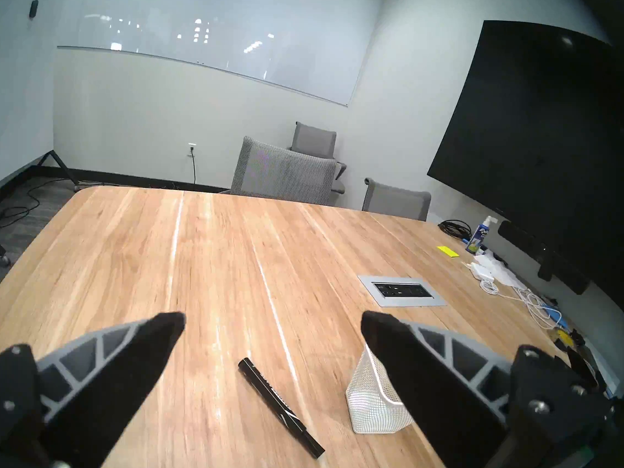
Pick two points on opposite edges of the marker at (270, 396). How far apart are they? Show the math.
Physical span ≈ 16.2 cm
Endpoints: (240, 361), (320, 455)
Apparent span = √((320 − 240)² + (455 − 361)²) = 123 px
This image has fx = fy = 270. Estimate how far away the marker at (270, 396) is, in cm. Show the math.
Distance = focal length × physical span ÷ apparent span = 270 × 16.2 ÷ 123 = 35.6 cm
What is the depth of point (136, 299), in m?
0.455
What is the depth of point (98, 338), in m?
0.073
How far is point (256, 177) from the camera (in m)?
1.222
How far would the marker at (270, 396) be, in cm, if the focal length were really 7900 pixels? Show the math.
Distance = focal length × physical span ÷ apparent span = 7900 × 16.2 ÷ 123 = 1040.5 cm
